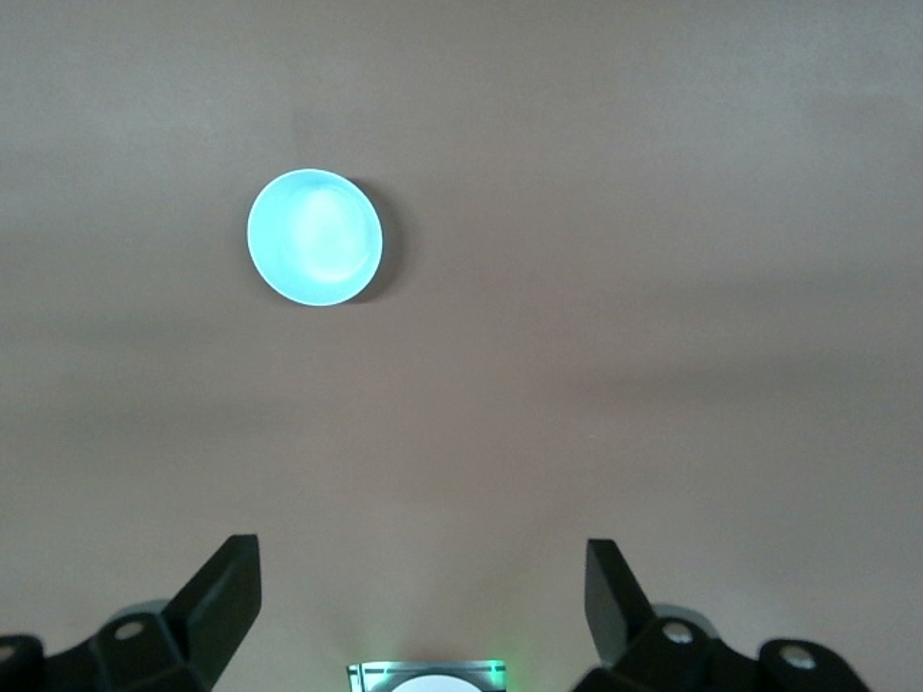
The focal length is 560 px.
[request] Which way to the blue bowl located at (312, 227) from the tool tip, left or right?
[reply] Left
[request] The blue bowl — depth (cm)?
[reply] ~52.9 cm
